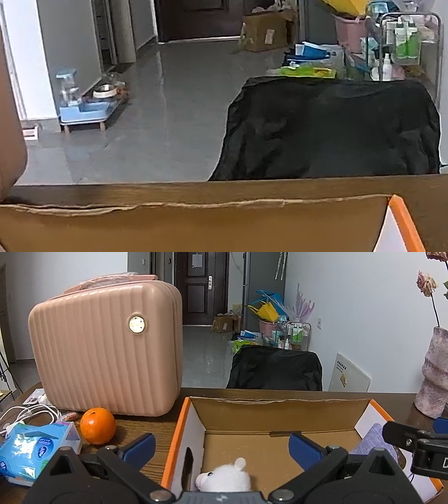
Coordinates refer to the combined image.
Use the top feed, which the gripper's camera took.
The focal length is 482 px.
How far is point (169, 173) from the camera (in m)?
2.211
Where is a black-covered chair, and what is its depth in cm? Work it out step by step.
Position in the image: (330, 130)
Opposite edges: (225, 129), (439, 123)
Size in pixels = √((439 - 225)² + (129 - 123)²) = 214 px
Physical size ≈ 49.1 cm
Distance = focal length · physical size / size in pixels = 482 · 49.1 / 214 = 110.6 cm
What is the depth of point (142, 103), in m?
3.088
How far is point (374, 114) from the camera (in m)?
1.066
